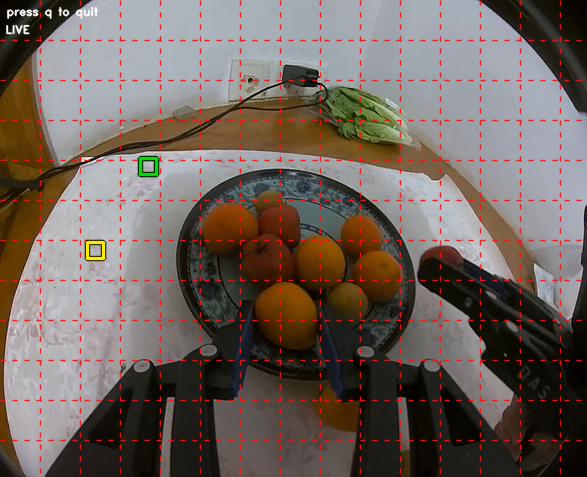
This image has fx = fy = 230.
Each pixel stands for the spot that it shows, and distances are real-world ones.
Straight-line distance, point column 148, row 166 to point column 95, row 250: 11.9 centimeters.
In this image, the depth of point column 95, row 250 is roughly 13.5 centimeters.
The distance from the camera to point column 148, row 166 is 20.8 centimeters.
